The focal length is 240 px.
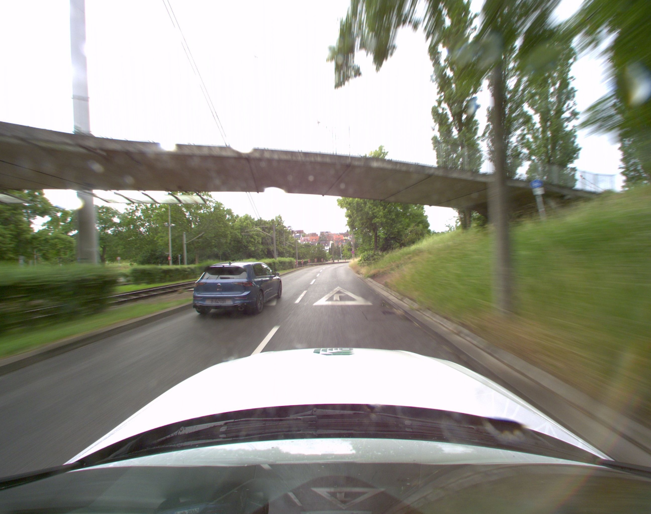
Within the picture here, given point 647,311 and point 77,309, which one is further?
point 77,309

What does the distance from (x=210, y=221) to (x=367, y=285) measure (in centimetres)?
4202

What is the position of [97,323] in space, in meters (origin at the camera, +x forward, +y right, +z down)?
(5.64, -5.37, 1.54)

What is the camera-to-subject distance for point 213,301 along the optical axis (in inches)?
217

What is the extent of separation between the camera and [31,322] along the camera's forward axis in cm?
568

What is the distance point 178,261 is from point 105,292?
57906 millimetres

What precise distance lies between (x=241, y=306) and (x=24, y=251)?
41.6m

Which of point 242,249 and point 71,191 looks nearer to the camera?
point 71,191

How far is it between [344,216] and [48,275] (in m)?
16.8

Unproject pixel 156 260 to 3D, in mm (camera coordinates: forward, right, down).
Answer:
(55186, -39397, 1207)

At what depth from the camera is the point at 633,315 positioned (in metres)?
2.64

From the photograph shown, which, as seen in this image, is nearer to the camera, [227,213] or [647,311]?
[647,311]

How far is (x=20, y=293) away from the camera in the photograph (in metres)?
5.19

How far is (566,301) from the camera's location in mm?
3352

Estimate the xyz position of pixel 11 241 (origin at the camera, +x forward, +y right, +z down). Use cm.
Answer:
(2711, -3545, -160)

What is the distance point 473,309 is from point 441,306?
0.86 metres

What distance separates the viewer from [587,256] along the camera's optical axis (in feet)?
16.0

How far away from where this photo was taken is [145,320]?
593cm

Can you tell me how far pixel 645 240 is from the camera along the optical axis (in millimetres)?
4167

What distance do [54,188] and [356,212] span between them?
17049 millimetres

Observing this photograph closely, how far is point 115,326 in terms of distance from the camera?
5288 mm

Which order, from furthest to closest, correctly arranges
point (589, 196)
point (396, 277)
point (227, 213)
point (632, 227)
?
1. point (227, 213)
2. point (589, 196)
3. point (396, 277)
4. point (632, 227)

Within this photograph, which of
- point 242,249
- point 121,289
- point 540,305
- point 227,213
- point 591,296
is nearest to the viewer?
point 591,296
